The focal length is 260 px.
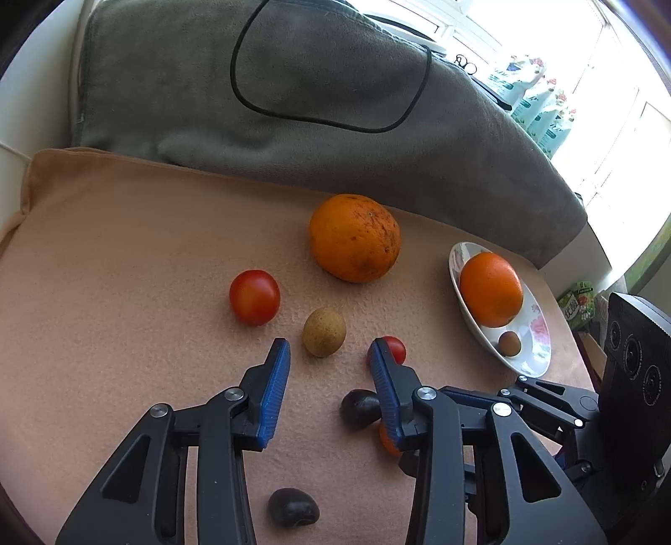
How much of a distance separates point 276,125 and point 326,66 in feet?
0.224

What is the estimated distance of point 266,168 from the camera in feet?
0.694

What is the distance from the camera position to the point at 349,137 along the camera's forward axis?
0.666 ft

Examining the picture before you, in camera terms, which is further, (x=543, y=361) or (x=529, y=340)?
(x=529, y=340)

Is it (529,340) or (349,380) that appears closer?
(349,380)

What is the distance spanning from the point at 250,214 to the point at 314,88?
0.121 meters

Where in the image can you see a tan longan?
[324, 331]

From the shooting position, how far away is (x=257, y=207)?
218 millimetres

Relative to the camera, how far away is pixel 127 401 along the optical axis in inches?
3.57

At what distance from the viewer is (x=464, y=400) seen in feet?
0.430

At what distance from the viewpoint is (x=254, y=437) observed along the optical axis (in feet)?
0.203

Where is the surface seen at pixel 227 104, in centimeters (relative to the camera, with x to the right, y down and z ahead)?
(-8.8, -14.7, 16.9)

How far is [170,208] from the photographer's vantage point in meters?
0.178

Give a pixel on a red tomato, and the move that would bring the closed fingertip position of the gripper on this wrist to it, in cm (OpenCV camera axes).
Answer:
[255,297], offset (-4.2, -2.4, 1.0)

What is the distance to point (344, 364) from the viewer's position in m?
0.158

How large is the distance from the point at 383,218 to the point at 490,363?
0.173 m

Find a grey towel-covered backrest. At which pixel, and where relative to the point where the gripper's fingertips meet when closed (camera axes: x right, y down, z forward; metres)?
(294, 105), offset (-0.030, -0.178, 0.047)

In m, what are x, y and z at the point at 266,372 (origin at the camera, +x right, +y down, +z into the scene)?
(-0.024, 0.035, 0.090)

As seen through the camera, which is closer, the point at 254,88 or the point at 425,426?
the point at 425,426

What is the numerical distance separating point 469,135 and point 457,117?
0.023 metres

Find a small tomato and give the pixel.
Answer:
[392, 348]
